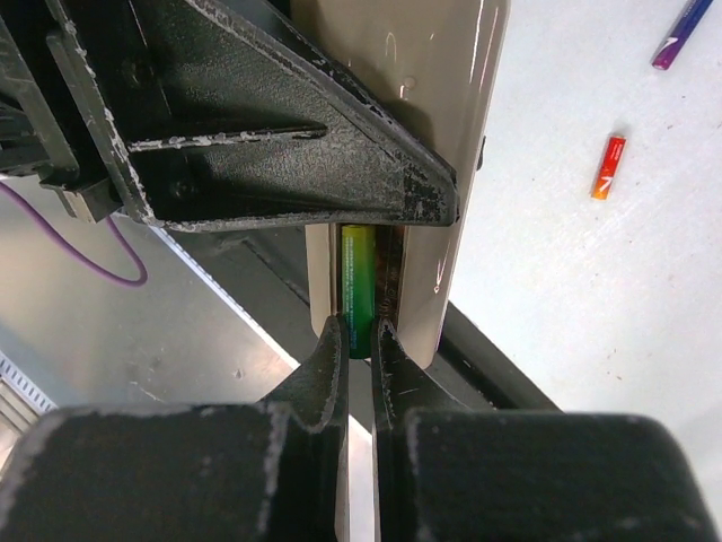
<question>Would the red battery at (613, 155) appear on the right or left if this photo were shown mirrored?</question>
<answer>left</answer>
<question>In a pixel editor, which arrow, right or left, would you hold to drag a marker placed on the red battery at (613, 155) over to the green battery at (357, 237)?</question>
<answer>left</answer>
